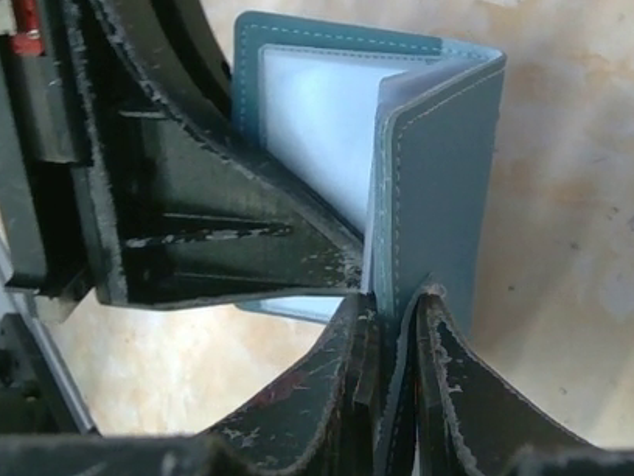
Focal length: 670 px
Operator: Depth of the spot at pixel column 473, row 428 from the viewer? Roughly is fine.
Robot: 8 cm.
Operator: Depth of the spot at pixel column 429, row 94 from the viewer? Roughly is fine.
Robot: 14 cm.
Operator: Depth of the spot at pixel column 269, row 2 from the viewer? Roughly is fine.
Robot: 33 cm.
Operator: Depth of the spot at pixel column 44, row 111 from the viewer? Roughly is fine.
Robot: 18 cm.
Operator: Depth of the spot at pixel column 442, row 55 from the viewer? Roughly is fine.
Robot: 18 cm.
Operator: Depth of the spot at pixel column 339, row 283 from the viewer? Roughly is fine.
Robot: 21 cm.
